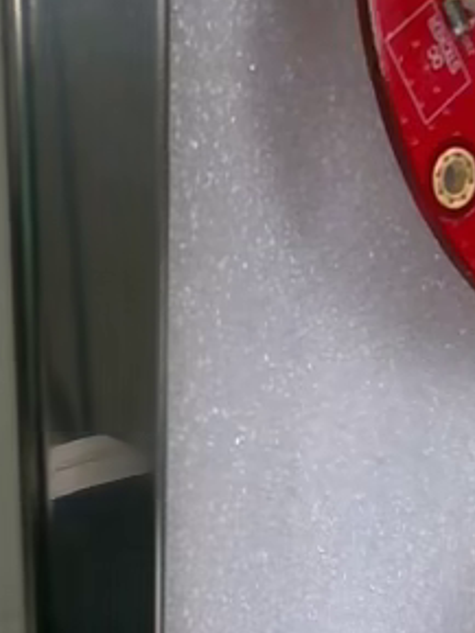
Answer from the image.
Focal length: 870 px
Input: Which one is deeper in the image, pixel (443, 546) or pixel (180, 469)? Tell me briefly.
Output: Seen from the camera, of pixel (180, 469) and pixel (443, 546) the further one is pixel (443, 546).
